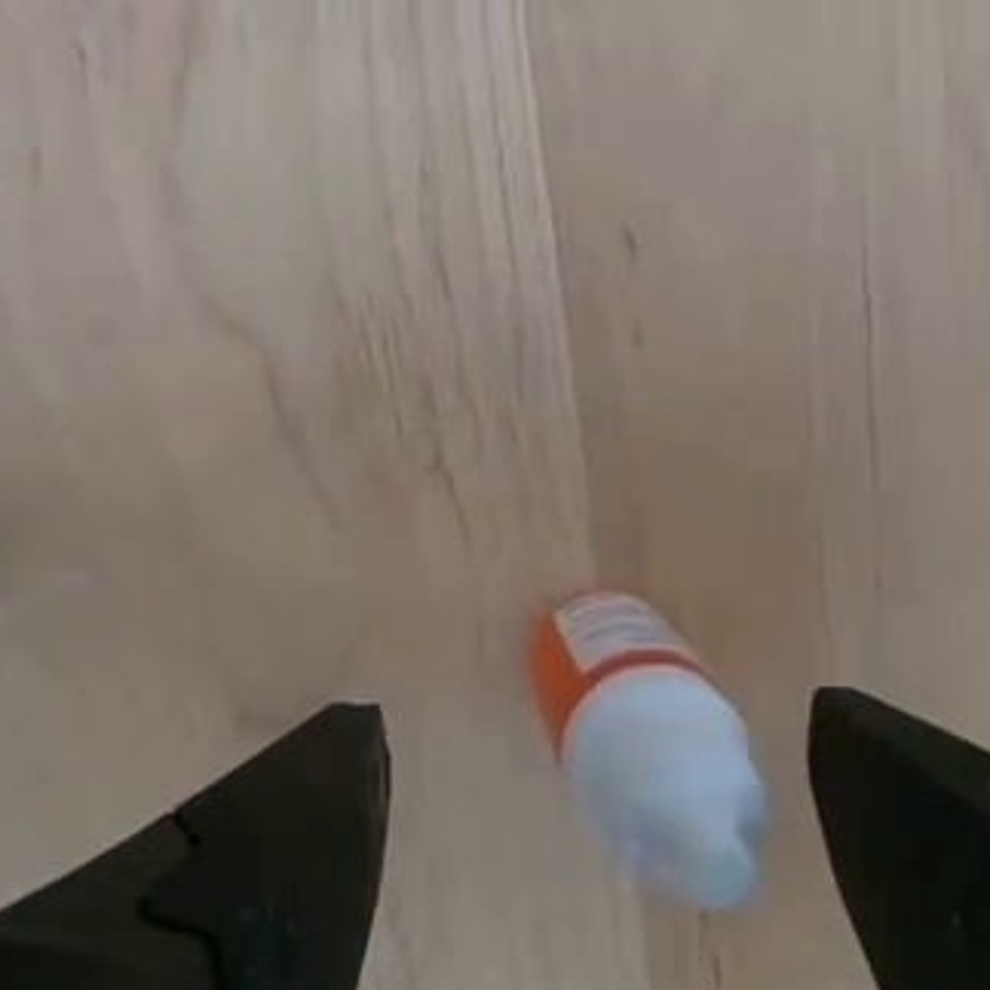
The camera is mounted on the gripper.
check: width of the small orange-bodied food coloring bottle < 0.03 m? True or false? True.
